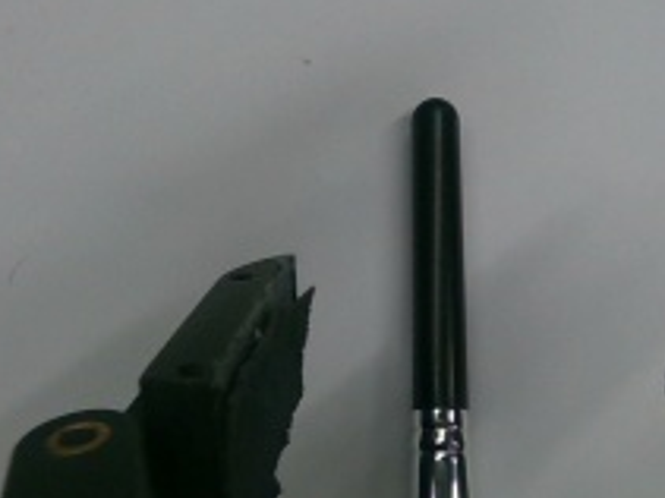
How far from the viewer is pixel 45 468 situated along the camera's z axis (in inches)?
2.58

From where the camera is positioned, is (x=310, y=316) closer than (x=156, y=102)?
Yes

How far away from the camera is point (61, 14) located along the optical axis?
0.613 ft

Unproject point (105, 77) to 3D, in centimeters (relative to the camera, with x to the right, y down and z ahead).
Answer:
(-5.5, -4.3, 18.0)

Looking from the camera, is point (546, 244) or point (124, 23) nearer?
point (546, 244)

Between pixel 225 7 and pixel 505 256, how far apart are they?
0.320 feet

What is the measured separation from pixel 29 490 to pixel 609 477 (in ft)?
0.388

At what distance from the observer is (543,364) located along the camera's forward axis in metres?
0.148

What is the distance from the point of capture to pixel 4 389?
15.5 centimetres

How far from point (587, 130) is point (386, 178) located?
2.07 inches

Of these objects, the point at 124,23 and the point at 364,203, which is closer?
the point at 364,203

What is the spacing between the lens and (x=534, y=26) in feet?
0.581

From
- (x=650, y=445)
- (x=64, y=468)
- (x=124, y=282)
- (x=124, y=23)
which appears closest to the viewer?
(x=64, y=468)

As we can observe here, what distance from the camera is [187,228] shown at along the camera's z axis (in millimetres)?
165

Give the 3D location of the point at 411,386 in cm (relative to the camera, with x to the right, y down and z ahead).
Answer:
(1.8, 3.0, 14.9)

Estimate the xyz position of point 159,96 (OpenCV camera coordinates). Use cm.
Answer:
(-4.2, -3.8, 17.7)

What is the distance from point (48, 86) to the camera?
18.0 cm

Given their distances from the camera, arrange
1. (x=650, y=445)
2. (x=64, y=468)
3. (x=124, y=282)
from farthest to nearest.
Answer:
1. (x=124, y=282)
2. (x=650, y=445)
3. (x=64, y=468)

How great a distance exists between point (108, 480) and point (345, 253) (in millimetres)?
102

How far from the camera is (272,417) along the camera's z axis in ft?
0.284

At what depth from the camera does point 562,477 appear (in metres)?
0.140

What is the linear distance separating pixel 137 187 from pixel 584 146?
109 millimetres

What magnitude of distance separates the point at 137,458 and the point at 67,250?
11.0 cm
